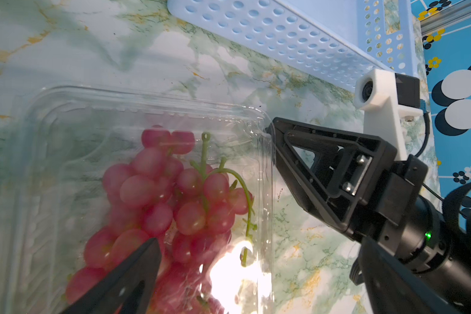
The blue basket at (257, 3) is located 0.158m from the end effector's fingertips.
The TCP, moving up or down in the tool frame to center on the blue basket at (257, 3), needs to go 0.101m up.
